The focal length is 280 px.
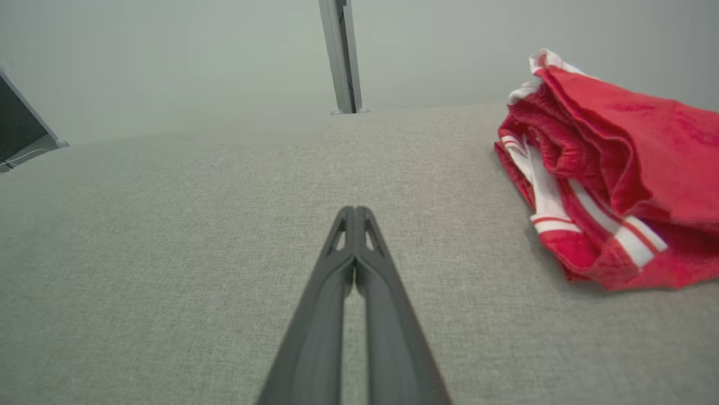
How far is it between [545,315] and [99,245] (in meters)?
0.362

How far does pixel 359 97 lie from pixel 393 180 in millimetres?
488

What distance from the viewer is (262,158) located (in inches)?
12.70

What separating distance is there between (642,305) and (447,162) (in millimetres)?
174

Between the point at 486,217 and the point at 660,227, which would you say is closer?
the point at 660,227

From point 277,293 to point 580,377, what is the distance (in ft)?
0.589

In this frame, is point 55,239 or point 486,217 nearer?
point 486,217

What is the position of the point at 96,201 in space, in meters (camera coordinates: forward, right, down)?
(0.305, -0.298, 0.004)

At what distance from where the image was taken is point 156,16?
60.5cm

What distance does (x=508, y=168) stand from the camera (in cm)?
24.8

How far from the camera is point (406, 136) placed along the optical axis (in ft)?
1.070

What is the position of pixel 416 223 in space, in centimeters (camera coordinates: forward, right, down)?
(21.6, 4.6, 2.0)

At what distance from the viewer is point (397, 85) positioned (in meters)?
0.654

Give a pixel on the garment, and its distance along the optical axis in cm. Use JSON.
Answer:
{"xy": [612, 168], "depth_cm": 16.0}

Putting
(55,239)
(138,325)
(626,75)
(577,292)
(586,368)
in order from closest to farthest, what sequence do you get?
(586,368) < (577,292) < (138,325) < (55,239) < (626,75)

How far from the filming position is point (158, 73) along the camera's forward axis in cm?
69.6

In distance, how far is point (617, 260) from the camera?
0.137 meters

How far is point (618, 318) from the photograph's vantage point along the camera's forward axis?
0.494 feet
